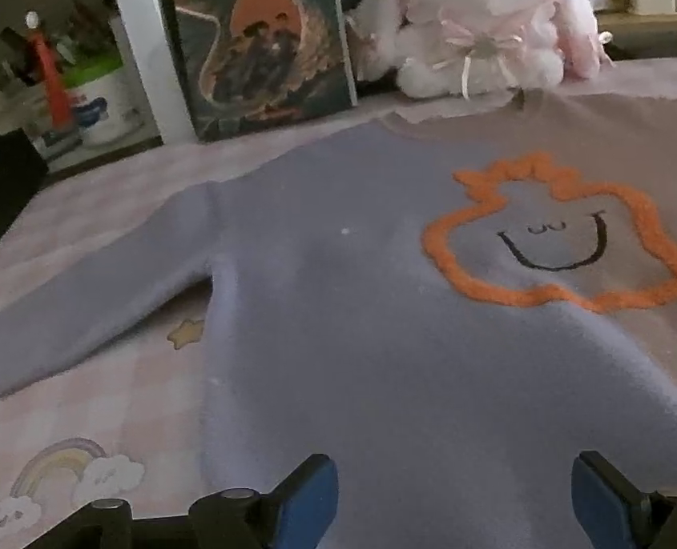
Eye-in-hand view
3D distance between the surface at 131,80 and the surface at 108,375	446 millimeters.
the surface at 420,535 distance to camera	196 millimeters.
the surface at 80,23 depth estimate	730 millimeters.
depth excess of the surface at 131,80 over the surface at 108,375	324 millimeters.
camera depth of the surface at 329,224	380 millimeters.
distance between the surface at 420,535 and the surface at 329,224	224 millimeters.
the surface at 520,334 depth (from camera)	252 millimeters.
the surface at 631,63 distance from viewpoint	567 millimeters.
